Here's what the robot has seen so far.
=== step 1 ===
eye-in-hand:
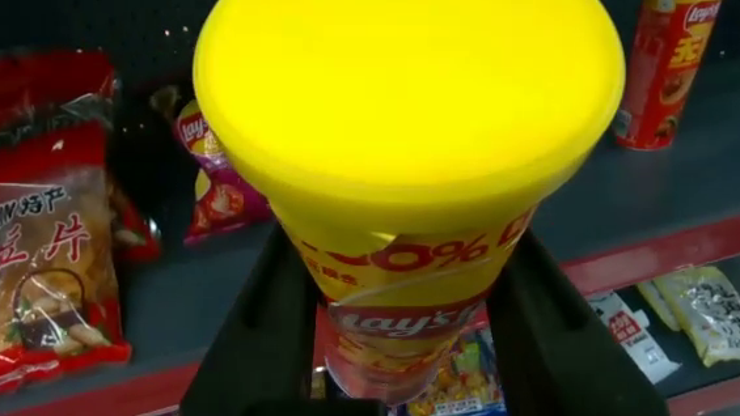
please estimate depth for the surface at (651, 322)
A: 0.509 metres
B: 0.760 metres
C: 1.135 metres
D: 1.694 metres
B
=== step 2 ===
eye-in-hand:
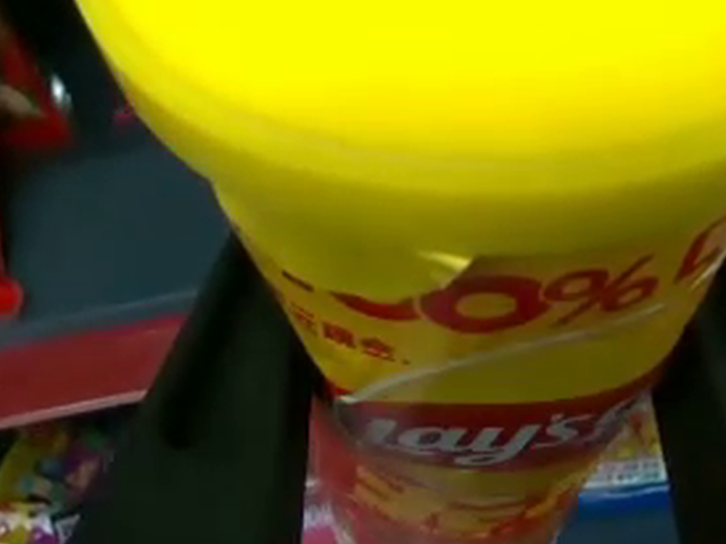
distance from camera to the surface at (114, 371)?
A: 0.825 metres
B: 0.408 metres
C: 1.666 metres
B
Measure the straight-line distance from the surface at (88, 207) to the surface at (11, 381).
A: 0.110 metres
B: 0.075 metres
A
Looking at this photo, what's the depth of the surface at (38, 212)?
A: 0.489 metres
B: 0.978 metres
A
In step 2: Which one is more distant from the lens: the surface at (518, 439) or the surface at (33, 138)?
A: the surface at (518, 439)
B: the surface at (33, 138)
B
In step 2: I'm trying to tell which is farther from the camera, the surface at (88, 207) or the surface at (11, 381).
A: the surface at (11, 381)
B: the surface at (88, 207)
B
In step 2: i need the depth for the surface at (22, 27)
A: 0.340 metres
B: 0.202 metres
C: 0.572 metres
C
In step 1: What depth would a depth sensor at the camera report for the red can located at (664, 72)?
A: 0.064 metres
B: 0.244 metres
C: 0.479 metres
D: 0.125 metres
C
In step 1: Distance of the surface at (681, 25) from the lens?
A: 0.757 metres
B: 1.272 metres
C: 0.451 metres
C
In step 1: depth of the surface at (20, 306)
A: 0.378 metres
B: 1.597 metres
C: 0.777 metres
A
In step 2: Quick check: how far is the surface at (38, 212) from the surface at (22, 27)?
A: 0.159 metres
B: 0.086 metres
A
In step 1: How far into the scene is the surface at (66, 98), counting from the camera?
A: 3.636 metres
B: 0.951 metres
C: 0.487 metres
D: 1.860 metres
C
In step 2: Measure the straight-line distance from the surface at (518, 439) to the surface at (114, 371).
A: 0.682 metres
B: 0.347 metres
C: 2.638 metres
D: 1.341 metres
B
